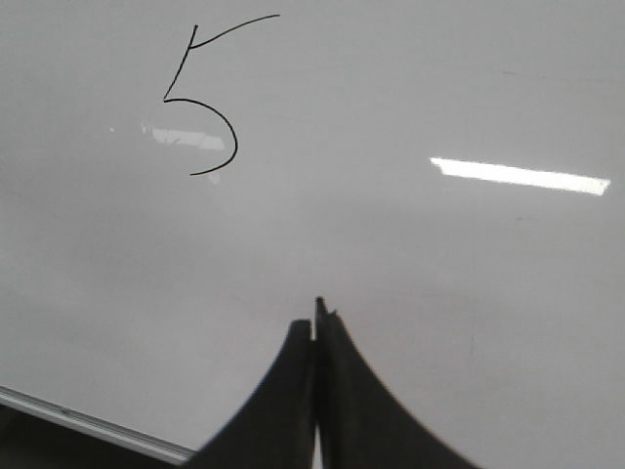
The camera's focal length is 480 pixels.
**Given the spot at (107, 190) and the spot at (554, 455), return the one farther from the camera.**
The more distant is the spot at (107, 190).

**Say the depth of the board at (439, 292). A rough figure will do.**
Roughly 36 cm.

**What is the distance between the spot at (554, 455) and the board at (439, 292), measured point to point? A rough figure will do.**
It comes to 14 cm.

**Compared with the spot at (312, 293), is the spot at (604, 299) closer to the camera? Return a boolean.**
True

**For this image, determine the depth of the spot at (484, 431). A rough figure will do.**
It's roughly 36 cm from the lens.

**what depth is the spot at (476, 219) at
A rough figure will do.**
It's 35 cm away.

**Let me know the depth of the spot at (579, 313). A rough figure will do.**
Estimated at 33 cm.

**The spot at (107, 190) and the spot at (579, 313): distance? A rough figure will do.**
About 40 cm apart.

